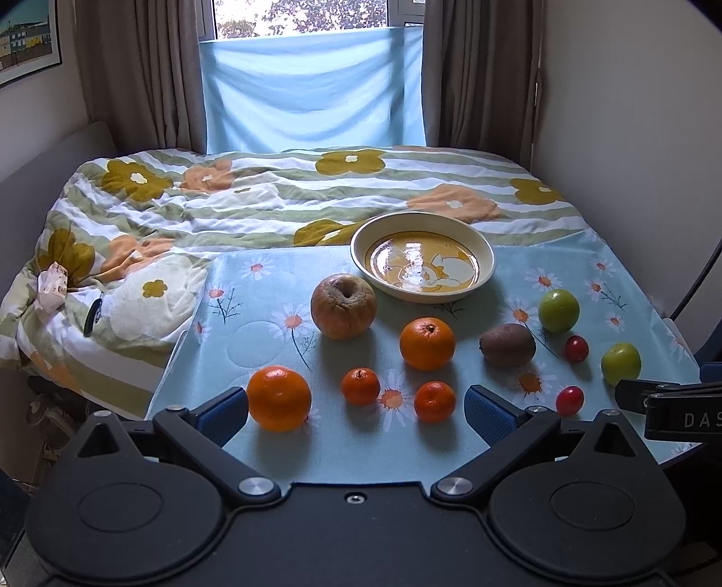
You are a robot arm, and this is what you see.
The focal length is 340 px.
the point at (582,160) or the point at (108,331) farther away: the point at (582,160)
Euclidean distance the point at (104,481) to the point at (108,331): 800 mm
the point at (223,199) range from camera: 1056 mm
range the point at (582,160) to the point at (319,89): 1236 mm
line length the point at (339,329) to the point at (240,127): 1605 mm
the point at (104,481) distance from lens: 51 mm
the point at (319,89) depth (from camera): 1378 mm
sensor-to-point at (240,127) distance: 1478 mm
